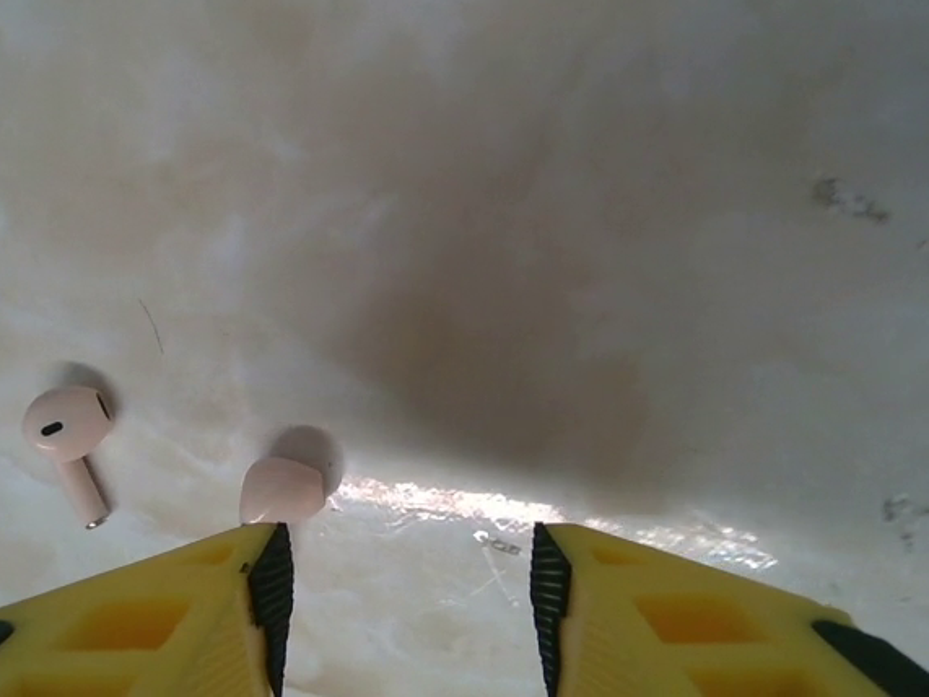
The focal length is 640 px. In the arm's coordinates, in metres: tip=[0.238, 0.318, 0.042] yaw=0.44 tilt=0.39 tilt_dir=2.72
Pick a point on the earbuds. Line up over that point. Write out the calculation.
Earbuds: pixel (69, 429)
Going straight down, the gripper lands at: (453, 470)
Offset right in the image ≈ -0.080 m
Offset up in the image ≈ 0.004 m
Image right, in the arm's axes = (cos(yaw), sin(yaw)) = (cos(0.44), sin(0.44)) = (0.905, 0.426)
Image up, in the arm's axes = (-sin(yaw), cos(yaw)) = (-0.426, 0.905)
Move = offset right × image right + offset up × image up = -0.080 × (0.905, 0.426) + 0.004 × (-0.426, 0.905) = (-0.074, -0.030) m
New position = tip + move = (0.238, 0.318) + (-0.074, -0.030) = (0.164, 0.288) m
Distance to move = √((-0.074)² + (-0.030)²) = 0.080 m
Lined up before moving (within 0.02 m)? 0.080 ≥ 0.02, so no
